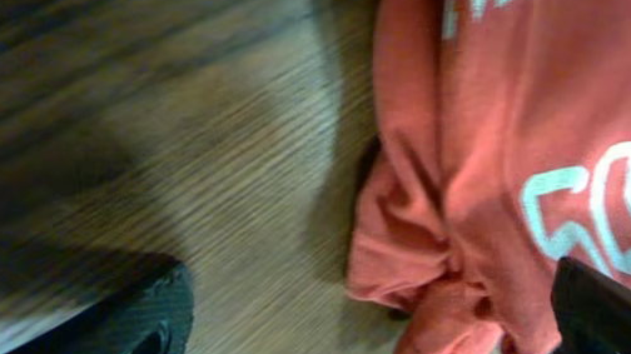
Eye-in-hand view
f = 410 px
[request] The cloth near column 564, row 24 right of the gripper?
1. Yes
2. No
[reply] 1
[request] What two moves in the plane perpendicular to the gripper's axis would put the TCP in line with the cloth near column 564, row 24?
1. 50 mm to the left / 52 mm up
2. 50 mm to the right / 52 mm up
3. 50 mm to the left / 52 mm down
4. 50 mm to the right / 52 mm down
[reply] 2
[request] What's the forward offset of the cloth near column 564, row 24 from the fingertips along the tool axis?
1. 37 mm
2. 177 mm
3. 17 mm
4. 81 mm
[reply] 1
